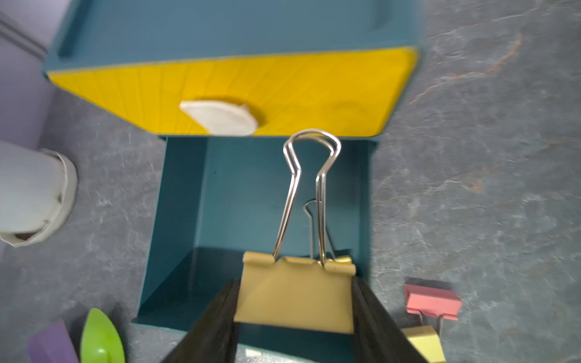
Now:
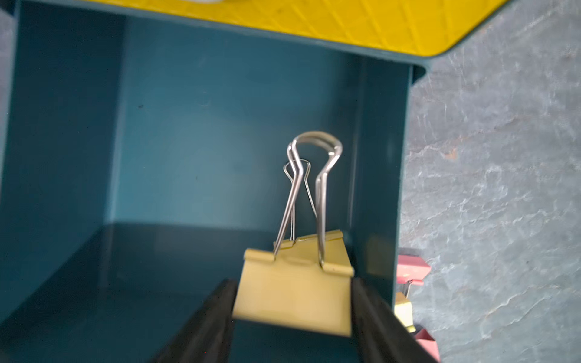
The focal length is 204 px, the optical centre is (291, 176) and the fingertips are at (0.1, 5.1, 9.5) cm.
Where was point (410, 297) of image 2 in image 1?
[444, 334]
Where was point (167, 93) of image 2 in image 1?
[229, 164]
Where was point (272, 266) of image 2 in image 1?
[272, 267]
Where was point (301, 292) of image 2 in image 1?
[301, 289]
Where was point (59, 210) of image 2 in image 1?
[174, 237]
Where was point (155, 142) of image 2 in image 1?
[222, 194]
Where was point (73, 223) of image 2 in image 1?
[179, 246]
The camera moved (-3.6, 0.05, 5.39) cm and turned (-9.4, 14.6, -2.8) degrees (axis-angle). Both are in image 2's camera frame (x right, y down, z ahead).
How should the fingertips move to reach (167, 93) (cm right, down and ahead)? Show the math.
In image 1: (229, 164)
Lens distortion: small, but non-square pixels can throw off triangulation
Estimated depth: about 14.9 cm
Right of the camera: about -9.1 cm
Down from the camera: about -5.7 cm
From the fingertips = (right, down, depth) - fingertips = (-9.1, -5.7, 14.9) - (0.1, 5.1, 9.5) = (-9.2, -10.8, 5.4) cm
Would the fingertips close on that exact spot? no
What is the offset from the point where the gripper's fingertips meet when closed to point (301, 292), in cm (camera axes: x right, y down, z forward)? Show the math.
In image 1: (301, 289)
Lens distortion: small
Without the rotation = (301, 289) rotated by (9.4, -14.6, 2.8) degrees = (245, 250)
Parallax in x = 245 - 301 = -56 px
Pixels from centre = 245 - 291 = -46 px
Depth = (focal length * move right - pixels from centre * move ahead) / parallax = (204 * (-3.6) - (-46) * 5.39) / (-56) = (-734.4 - (-247.94)) / (-56) = -486.46 / (-56) = 8.7 cm
Right of the camera: about 0.4 cm
Down from the camera: about 4.6 cm
From the fingertips = (right, down, depth) - fingertips = (0.4, 4.6, 8.7) - (0.1, 5.1, 9.5) = (0.3, -0.5, -0.8) cm
Would the fingertips close on that exact spot? yes
